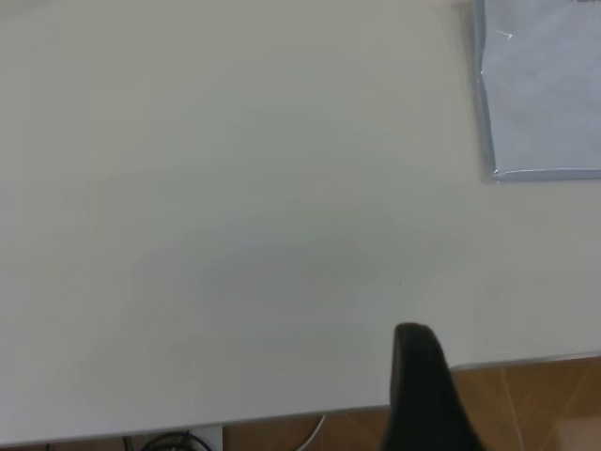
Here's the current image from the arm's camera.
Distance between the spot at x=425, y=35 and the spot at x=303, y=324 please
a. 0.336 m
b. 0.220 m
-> a. 0.336 m
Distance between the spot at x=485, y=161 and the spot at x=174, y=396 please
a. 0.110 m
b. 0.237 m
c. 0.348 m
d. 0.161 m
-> c. 0.348 m
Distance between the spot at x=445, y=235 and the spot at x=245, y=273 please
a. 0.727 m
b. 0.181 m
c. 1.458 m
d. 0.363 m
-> b. 0.181 m
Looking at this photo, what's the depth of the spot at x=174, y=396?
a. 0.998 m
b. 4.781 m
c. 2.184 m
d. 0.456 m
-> d. 0.456 m
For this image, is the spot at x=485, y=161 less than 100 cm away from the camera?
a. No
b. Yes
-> b. Yes
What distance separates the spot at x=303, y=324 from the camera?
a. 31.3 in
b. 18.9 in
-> b. 18.9 in
